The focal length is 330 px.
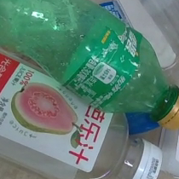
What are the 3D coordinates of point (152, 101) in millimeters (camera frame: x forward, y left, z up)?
(236, -45, -9)

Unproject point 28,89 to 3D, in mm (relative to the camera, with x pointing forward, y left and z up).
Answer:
(235, 40, 0)

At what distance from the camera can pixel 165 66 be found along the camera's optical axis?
24.9 centimetres

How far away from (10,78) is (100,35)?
70 mm

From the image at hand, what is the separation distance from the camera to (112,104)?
0.734ft

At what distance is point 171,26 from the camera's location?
0.24 metres

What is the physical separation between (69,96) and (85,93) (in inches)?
0.84

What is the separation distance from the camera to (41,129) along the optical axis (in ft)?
0.74

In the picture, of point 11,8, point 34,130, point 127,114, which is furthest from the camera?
point 127,114

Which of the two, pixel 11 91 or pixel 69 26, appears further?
pixel 11 91

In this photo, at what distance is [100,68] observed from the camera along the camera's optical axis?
0.21 metres

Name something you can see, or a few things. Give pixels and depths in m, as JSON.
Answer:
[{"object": "green bottle", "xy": [80, 45], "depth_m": 0.208}]

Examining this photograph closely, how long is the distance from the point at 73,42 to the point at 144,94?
61 mm

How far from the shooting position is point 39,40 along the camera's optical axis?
0.690ft

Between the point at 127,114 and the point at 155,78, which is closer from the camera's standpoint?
the point at 155,78

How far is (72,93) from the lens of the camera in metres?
0.24

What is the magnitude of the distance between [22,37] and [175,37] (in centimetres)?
10.6

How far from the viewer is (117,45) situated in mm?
210
